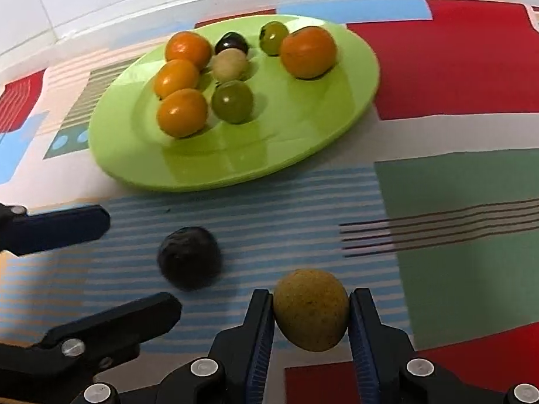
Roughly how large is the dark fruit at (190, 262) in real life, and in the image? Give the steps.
Real size ≈ 2.8 cm
Edges: (178, 229), (200, 288)
Size in the image = √((200 - 178)² + (288 - 229)²) = 63 px
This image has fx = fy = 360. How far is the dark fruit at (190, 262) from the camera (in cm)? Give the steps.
Distance = focal length · real size / size in the image = 360 · 2.8 / 63 = 16.0 cm
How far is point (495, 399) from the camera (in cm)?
6.6
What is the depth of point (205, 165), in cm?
19.7
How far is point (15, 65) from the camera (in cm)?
32.5
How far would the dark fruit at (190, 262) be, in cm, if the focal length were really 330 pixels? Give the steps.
Distance = focal length · real size / size in the image = 330 · 2.8 / 63 = 14.7 cm
